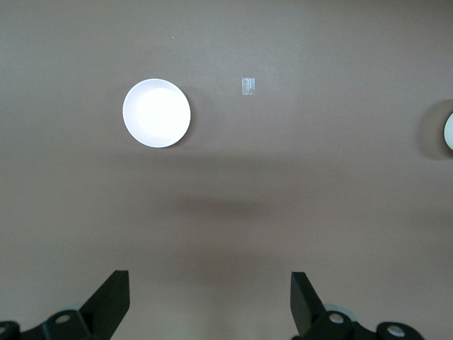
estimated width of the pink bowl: 0.12 m
